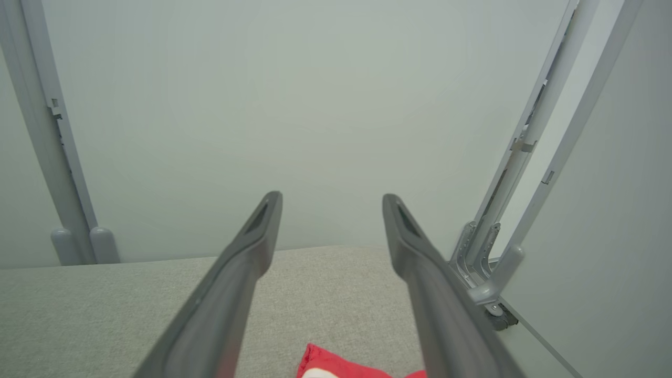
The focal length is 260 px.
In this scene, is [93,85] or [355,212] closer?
[93,85]

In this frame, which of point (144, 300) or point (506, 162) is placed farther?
point (506, 162)

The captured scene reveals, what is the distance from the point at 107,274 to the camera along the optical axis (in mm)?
289

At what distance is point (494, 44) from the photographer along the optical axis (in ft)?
1.840

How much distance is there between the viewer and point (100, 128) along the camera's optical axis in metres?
0.433

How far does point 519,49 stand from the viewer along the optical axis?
583 mm

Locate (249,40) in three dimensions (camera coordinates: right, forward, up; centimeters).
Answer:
(-14.9, 43.9, 25.6)

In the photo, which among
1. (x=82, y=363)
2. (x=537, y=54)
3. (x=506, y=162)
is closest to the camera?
(x=82, y=363)

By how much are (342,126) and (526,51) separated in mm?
482

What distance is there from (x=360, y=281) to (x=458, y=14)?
554mm

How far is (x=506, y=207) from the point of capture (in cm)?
76.8

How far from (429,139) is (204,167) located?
51.8 cm

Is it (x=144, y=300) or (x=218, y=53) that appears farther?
(x=218, y=53)

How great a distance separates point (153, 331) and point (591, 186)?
796mm

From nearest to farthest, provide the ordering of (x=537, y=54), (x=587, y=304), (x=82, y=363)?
(x=82, y=363) < (x=587, y=304) < (x=537, y=54)

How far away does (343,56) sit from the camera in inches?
19.45

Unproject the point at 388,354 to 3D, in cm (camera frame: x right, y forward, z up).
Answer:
(5.3, 24.8, -16.6)

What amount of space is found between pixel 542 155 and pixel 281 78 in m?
0.698

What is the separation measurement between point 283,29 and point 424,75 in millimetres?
308

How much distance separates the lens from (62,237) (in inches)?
19.08

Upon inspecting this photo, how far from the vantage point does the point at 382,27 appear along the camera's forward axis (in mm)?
488

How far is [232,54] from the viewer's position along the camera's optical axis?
0.442m

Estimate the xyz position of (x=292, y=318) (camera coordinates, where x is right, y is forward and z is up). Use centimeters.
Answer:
(-4.4, 26.8, -13.9)
